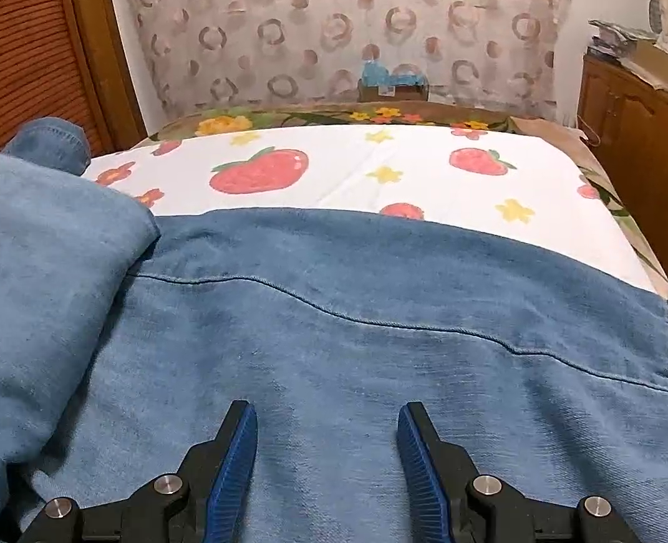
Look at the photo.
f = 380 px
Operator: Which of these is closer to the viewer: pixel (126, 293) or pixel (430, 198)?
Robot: pixel (126, 293)
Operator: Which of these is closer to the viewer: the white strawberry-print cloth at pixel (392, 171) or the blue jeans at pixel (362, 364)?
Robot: the blue jeans
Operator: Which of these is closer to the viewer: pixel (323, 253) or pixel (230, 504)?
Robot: pixel (230, 504)
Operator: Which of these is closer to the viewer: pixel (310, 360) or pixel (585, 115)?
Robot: pixel (310, 360)
